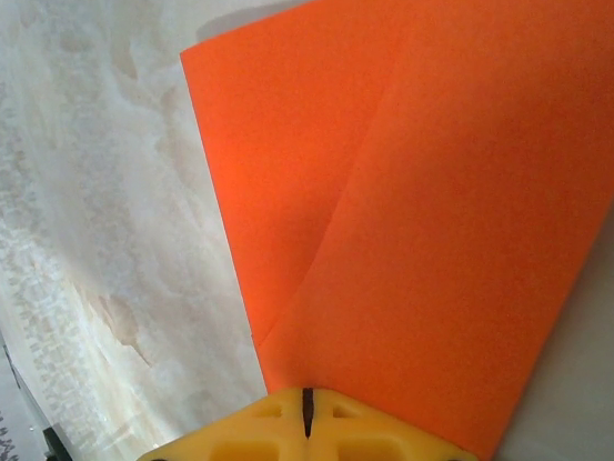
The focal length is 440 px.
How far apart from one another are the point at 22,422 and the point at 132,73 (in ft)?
2.63

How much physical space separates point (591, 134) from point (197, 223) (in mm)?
86

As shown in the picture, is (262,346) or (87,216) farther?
(87,216)

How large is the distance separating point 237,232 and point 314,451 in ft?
0.15

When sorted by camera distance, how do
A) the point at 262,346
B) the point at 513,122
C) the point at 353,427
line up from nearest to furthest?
the point at 513,122
the point at 353,427
the point at 262,346

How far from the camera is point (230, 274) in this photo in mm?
105

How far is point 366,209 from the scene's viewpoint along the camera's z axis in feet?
0.22

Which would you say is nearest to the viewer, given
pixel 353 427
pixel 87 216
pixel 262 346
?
pixel 353 427

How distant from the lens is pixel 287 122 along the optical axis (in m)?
0.07

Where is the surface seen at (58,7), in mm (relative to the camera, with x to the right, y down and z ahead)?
(-75, -67, 133)

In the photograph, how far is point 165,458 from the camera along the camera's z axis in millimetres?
63

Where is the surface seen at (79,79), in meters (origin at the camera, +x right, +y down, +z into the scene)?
(-0.071, -0.047, 0.137)

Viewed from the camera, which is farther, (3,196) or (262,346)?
(3,196)

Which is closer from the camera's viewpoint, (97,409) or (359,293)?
(359,293)

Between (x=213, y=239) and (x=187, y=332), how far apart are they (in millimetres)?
43

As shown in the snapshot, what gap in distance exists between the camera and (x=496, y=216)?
0.06m

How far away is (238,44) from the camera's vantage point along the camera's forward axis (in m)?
0.08

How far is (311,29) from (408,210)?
31mm

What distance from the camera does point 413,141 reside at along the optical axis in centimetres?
6.0

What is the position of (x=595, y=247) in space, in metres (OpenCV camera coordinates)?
(0.032, 0.002, 0.047)

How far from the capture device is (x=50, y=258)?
9.52 inches

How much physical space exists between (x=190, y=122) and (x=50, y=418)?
20.79 inches

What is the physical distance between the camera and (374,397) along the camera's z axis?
7.8 cm
